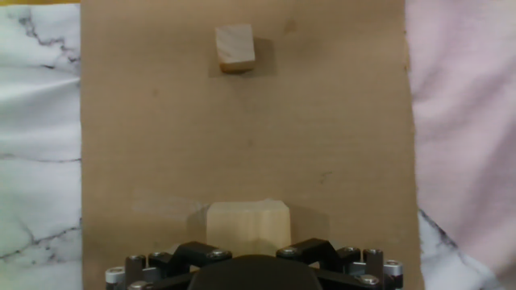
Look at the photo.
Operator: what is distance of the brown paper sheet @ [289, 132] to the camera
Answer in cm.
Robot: 32.2
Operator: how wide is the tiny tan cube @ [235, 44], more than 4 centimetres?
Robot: no
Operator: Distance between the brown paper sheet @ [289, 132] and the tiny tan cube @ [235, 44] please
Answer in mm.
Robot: 88
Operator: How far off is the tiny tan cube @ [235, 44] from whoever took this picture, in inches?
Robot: 11.6
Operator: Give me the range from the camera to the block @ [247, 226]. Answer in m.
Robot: 0.260
